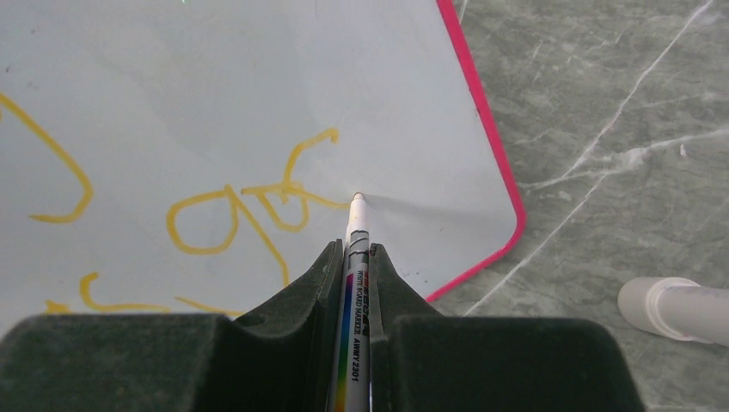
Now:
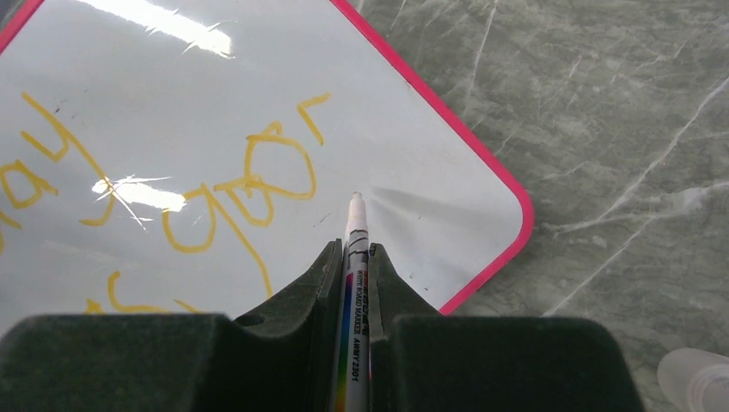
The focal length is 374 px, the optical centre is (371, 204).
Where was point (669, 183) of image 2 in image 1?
[617, 144]
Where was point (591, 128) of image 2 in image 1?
[553, 100]
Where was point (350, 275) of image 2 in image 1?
on the gripper
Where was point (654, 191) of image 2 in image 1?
[606, 152]
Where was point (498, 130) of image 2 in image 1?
hidden
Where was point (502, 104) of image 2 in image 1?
hidden
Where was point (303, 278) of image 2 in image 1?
on the gripper
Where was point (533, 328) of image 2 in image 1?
on the gripper
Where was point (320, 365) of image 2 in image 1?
on the gripper
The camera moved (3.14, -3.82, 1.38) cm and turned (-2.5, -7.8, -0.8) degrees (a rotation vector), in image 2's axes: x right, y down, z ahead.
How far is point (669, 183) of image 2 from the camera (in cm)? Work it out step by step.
Same point in image 1: (617, 144)
Lens distortion: small
Corrected for the turn = (617, 144) rotated by (2.5, 7.8, 0.8) degrees = (701, 124)
Disparity in y = 124 - 183 = -59 px
Pixels from centre = 124 - 204 = -80 px
Depth = (focal length * move down - pixels from centre * move ahead) / disparity = (374 * (-3.82) - (-80) * 1.38) / (-59) = (-1428.68 - (-110.4)) / (-59) = -1318.28 / (-59) = 22.3 cm
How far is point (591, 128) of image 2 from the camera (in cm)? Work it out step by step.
Same point in image 1: (553, 100)
Lens distortion: small
Corrected for the turn = (553, 100) rotated by (2.5, 7.8, 0.8) degrees = (626, 76)
Disparity in y = 76 - 128 = -52 px
Pixels from centre = 76 - 204 = -128 px
Depth = (focal length * move down - pixels from centre * move ahead) / disparity = (374 * (-3.82) - (-128) * 1.38) / (-52) = (-1428.68 - (-176.64)) / (-52) = -1252.04 / (-52) = 24.1 cm
